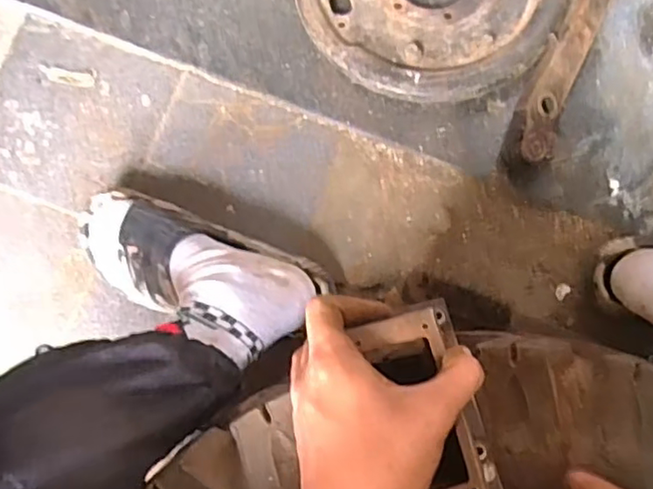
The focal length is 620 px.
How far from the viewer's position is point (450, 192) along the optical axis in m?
0.682

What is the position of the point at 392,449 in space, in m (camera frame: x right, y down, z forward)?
(0.033, 0.102, 0.296)

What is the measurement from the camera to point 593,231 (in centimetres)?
65.2

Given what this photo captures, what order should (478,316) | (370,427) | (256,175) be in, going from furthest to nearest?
(256,175) > (478,316) > (370,427)

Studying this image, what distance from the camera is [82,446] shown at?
0.434 meters

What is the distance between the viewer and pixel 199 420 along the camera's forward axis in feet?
1.671

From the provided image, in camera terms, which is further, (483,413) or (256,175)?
(256,175)

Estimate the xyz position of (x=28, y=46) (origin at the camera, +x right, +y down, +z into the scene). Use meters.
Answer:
(-0.308, -0.204, 0.751)

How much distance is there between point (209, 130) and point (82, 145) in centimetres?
13.4

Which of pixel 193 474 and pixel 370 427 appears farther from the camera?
pixel 193 474

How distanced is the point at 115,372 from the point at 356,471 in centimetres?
25.1

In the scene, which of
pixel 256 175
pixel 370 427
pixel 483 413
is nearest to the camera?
pixel 370 427

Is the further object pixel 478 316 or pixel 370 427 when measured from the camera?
pixel 478 316

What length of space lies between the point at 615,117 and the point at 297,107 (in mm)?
351

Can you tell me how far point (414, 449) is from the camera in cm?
29.6

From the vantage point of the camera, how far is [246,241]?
2.176 feet

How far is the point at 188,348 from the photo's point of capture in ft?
1.682

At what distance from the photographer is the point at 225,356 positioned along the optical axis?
53.7cm

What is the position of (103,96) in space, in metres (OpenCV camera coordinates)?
(-0.231, -0.153, 0.739)

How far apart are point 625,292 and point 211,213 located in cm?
43.6

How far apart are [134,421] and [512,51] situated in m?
0.513

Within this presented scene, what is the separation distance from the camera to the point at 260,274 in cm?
59.6

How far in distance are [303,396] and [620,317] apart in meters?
0.420
